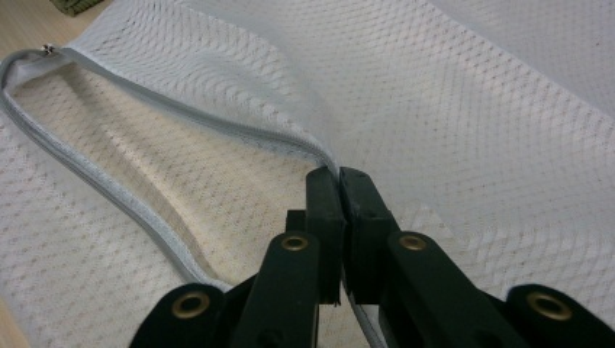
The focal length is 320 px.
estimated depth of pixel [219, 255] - 16 cm
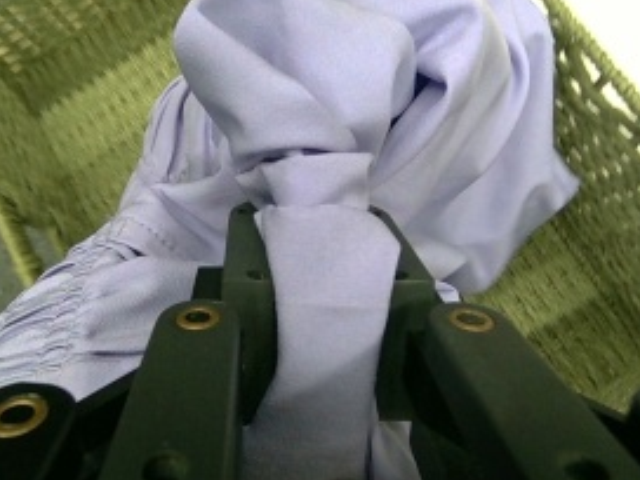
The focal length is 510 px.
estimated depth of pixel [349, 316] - 9 cm
